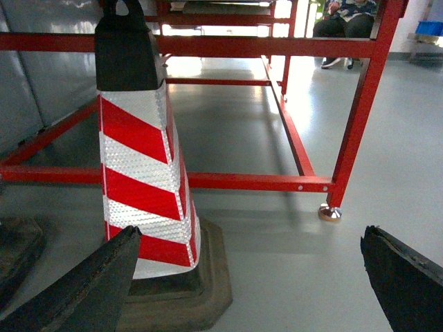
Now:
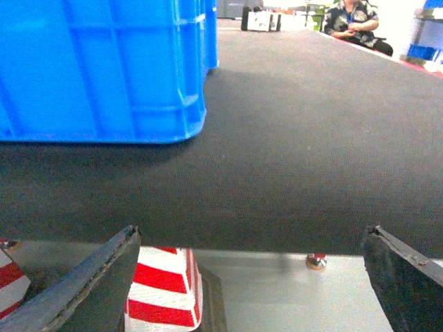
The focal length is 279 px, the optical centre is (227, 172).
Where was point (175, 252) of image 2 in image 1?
[165, 161]
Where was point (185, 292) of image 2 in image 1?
[178, 218]
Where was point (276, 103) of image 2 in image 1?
out of view
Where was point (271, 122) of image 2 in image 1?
out of view
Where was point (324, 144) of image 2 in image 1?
out of view
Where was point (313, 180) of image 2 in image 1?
out of view
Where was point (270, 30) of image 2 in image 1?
out of view
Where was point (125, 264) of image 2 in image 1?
on the gripper
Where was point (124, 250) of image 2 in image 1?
on the gripper
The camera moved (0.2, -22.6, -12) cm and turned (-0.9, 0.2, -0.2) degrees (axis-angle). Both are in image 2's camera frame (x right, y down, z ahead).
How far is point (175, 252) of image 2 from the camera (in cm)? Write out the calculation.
Same point in image 1: (165, 161)
Lens distortion: small
With the camera's turn undone = (165, 161) rotated by (0.9, -0.2, 0.2) degrees = (164, 156)
Parallax in y = 156 - 252 = -96 px
Pixels from centre = 156 - 172 = -16 px
Depth = (focal length × move down - pixels from centre × move ahead) / parallax = (279 × (-22.6) - (-16) × (-12)) / (-96) = (-6305.4 - 192) / (-96) = -6497.4 / (-96) = 67.7 cm
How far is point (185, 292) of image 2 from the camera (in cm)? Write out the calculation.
Same point in image 1: (178, 218)
Lens distortion: small
With the camera's turn undone = (178, 218) rotated by (0.9, -0.2, 0.2) degrees = (177, 213)
Parallax in y = 213 - 292 = -79 px
Pixels from centre = 213 - 172 = 41 px
Depth = (focal length × move down - pixels from centre × move ahead) / parallax = (279 × (-22.6) - 41 × (-12)) / (-79) = (-6305.4 - (-492)) / (-79) = -5813.4 / (-79) = 73.6 cm
